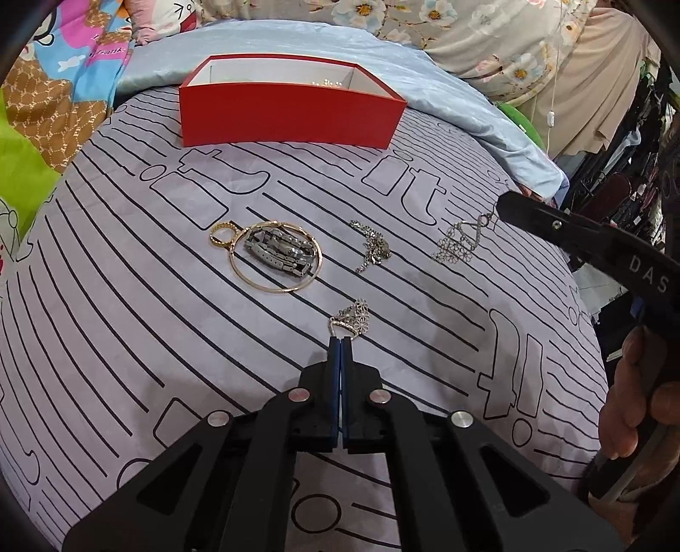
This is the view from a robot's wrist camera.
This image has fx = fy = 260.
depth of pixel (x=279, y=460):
5 centimeters
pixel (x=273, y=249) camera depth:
16 centimeters
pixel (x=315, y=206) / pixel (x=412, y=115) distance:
32 centimeters
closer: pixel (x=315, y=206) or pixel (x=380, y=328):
Pixel (x=380, y=328)
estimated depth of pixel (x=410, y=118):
37 centimeters
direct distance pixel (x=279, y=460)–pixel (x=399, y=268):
16 centimeters
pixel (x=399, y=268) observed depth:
19 centimeters
